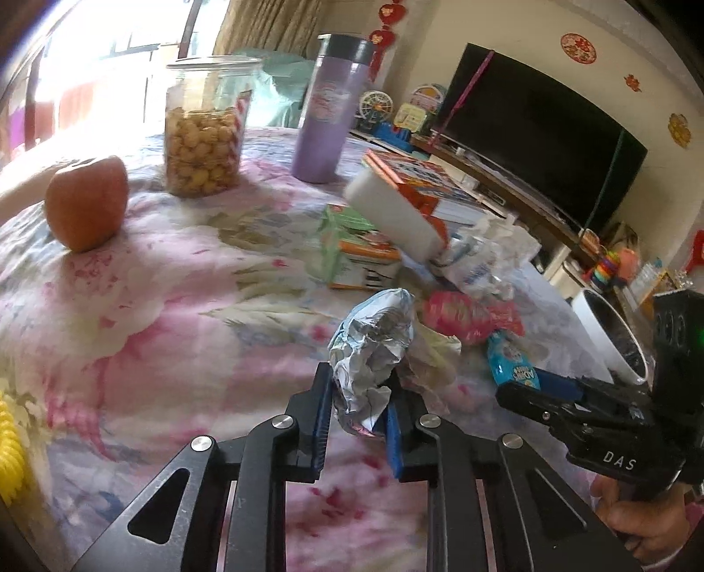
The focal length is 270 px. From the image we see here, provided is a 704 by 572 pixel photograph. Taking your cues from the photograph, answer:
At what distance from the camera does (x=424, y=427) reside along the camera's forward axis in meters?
0.075

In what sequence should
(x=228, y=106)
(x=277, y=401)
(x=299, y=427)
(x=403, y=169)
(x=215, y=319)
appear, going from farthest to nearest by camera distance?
(x=403, y=169), (x=228, y=106), (x=215, y=319), (x=277, y=401), (x=299, y=427)

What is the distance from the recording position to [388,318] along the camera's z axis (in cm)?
10.9

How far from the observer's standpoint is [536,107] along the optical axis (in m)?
0.941

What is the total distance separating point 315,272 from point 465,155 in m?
1.566

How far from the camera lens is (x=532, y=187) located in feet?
3.921

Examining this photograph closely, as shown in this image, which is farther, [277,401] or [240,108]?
[240,108]

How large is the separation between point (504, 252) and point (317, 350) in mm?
190

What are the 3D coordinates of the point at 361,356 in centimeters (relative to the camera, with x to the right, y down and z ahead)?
(0.2, 2.0, 10.0)

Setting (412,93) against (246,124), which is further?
(412,93)

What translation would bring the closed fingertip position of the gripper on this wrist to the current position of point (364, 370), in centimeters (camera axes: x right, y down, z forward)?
(0.3, -0.9, -3.2)

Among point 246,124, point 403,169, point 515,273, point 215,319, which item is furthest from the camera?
point 403,169

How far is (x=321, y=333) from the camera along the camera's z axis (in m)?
0.166

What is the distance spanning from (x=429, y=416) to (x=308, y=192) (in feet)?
0.930

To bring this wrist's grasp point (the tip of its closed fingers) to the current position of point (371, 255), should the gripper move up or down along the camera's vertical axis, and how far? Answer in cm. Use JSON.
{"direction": "up", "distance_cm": 6.6}

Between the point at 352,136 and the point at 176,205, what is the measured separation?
66.75 inches

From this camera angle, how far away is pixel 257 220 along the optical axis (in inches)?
9.23

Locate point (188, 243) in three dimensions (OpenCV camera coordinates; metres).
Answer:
(-0.138, -0.048, 0.188)

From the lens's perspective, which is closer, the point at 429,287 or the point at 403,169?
the point at 429,287

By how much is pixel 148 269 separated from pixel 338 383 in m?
0.167

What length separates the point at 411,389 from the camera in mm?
118

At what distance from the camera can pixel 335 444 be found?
12.3cm

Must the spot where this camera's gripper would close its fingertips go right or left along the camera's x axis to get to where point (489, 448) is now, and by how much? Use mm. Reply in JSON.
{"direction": "right", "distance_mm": 41}

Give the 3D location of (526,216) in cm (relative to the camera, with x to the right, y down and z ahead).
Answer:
(97.5, -49.1, 127.8)

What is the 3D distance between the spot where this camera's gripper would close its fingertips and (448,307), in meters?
0.087

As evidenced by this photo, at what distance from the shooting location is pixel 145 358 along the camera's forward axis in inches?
4.56

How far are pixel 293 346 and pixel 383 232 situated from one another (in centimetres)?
10.1
